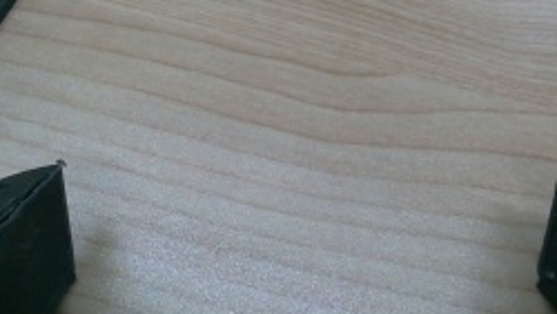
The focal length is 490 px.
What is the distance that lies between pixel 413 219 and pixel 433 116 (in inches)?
1.02

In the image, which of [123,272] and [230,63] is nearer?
[123,272]

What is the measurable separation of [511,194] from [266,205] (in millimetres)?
52

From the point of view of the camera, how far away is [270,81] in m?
0.115

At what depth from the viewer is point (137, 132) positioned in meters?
0.109

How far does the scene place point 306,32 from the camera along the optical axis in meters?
0.122

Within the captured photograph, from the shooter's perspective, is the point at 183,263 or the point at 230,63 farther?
the point at 230,63

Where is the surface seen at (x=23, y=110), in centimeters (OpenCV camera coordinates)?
(-6.0, -1.1, 11.1)

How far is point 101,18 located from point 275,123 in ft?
0.179

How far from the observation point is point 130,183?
0.103m

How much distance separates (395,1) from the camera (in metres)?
0.128

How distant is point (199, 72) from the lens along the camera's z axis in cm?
11.6

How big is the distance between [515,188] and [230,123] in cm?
6.3

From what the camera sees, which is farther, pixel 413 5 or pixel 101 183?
pixel 413 5

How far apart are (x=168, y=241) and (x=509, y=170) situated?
0.074 metres

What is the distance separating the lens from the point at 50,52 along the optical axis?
0.118m

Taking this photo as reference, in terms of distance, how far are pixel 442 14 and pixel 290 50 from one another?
0.041m

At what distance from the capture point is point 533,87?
11.6 cm

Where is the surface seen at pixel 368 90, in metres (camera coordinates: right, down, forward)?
(0.021, -0.016, 0.115)

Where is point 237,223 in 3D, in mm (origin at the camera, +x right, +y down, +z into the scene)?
(-9, 14, 100)

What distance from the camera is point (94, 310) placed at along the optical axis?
0.092 metres
